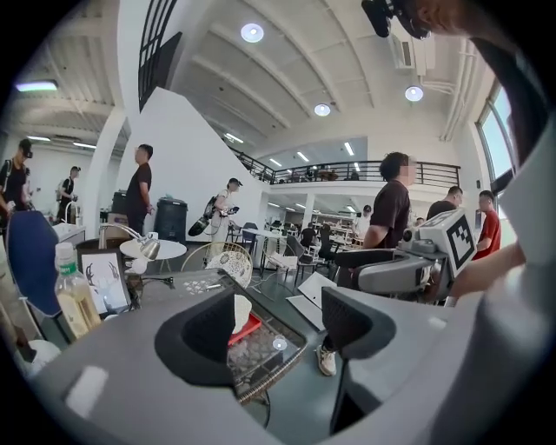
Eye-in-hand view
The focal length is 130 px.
estimated depth of the tray seen at (248,327):
0.35 m.
depth difference (pixel (348,190) farther than pixel (274,249)):
1.58 m.
pixel (378,181) depth:
3.40 m.
